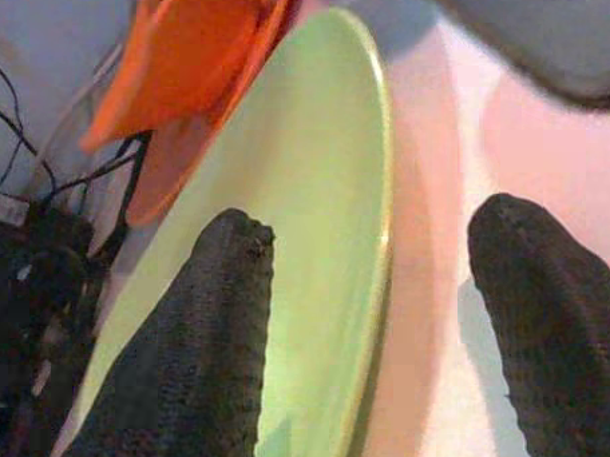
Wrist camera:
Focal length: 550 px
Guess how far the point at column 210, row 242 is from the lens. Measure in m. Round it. 0.09
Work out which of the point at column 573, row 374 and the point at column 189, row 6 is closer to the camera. point at column 573, row 374
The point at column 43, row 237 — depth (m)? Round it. 0.55
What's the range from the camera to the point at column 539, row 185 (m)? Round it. 0.11
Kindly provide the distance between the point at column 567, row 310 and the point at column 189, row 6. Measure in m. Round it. 0.25
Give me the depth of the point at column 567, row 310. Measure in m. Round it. 0.07
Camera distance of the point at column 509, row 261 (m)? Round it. 0.09
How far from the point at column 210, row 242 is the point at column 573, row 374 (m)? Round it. 0.06
